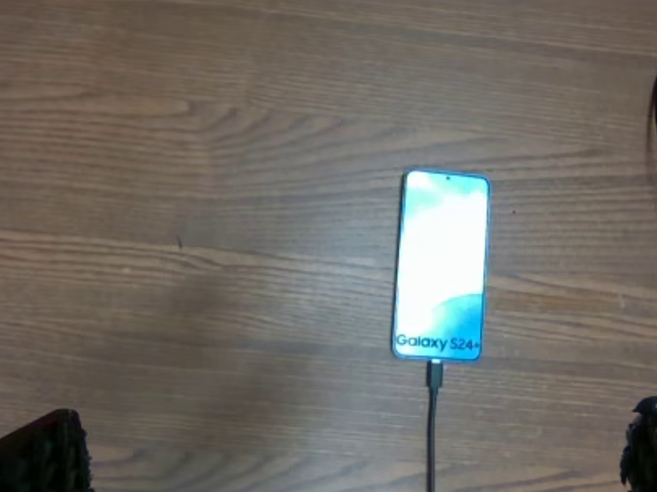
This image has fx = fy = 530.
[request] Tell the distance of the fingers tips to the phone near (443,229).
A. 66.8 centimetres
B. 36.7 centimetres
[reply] B.
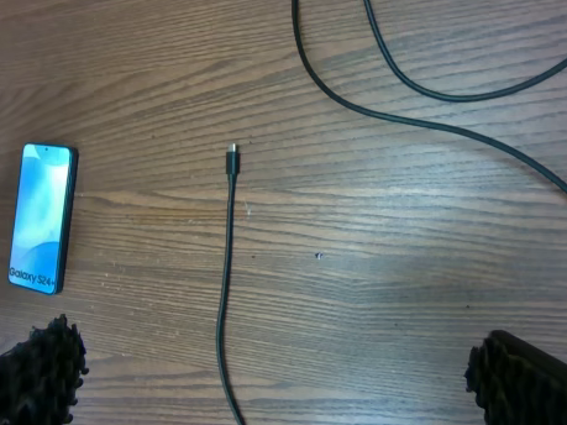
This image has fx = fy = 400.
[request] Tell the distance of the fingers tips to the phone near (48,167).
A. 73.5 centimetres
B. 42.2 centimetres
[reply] B.
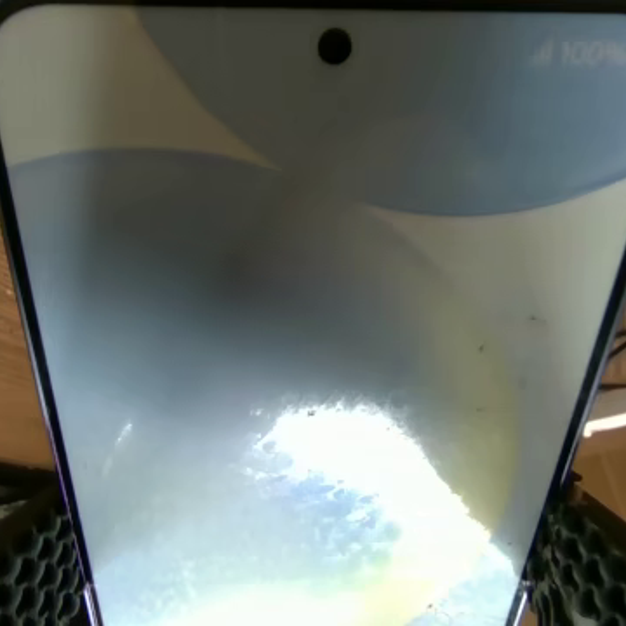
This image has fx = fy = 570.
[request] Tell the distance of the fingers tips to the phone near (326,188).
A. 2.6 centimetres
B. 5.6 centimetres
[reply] B.
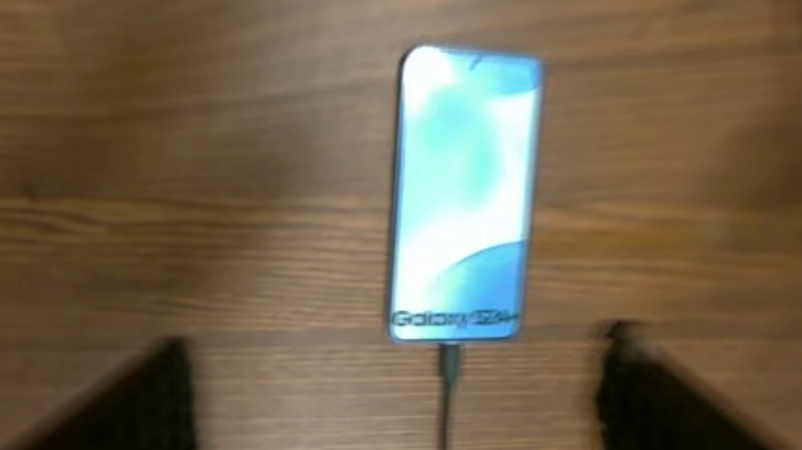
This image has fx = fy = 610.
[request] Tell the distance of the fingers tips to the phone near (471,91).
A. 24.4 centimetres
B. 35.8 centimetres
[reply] A.
